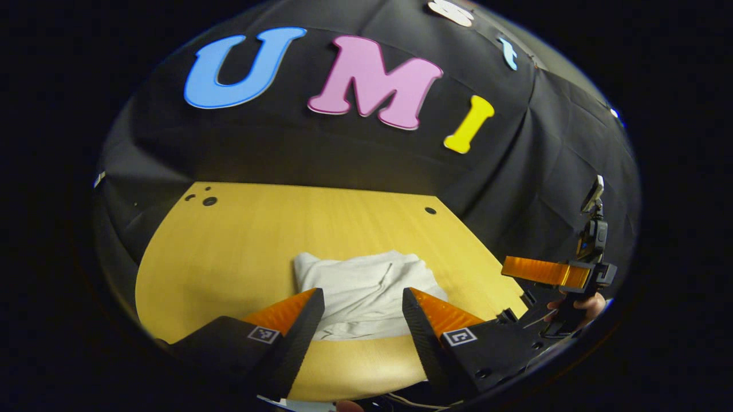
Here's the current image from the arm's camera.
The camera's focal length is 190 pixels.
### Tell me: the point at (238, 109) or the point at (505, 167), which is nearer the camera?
the point at (238, 109)

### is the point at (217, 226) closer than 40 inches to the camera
yes

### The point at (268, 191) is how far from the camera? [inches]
25.3 inches

